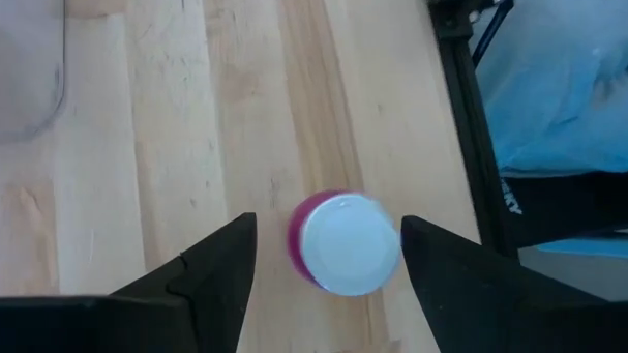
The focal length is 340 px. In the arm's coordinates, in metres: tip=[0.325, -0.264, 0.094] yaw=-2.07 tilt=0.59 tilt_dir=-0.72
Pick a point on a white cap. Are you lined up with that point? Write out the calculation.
White cap: pixel (351, 244)
Where the gripper would land: (330, 228)
Offset right in the picture ~ 0.002 m
Offset up in the picture ~ -0.005 m
Picture right, in the arm's axes = (cos(yaw), sin(yaw)) = (cos(-2.07), sin(-2.07)) = (-0.479, -0.878)
Picture up, in the arm's axes = (-sin(yaw), cos(yaw)) = (0.878, -0.479)
Move = offset right * picture right + offset up * picture up = 0.002 * (-0.479, -0.878) + (-0.005) * (0.878, -0.479) = (-0.005, 0.001) m
Target = tip + move = (0.325, -0.264) + (-0.005, 0.001) = (0.320, -0.263) m
Length of the move = sqrt((-0.005)**2 + 0.001**2) = 0.005 m
Lined up (within 0.02 m)? 0.005 < 0.02, so yes
